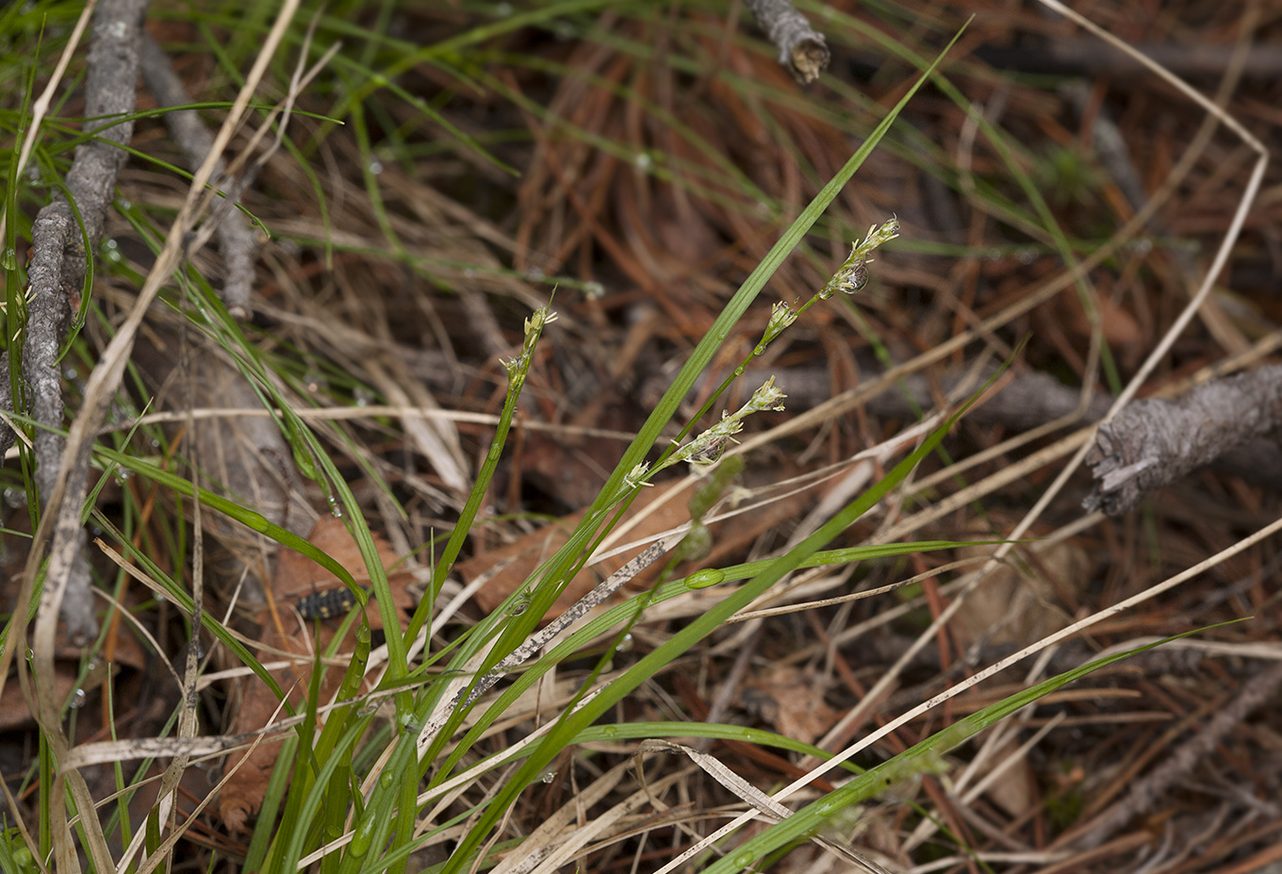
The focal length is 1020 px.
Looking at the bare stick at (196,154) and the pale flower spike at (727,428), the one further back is the bare stick.
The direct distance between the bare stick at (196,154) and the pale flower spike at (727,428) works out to 5 in.
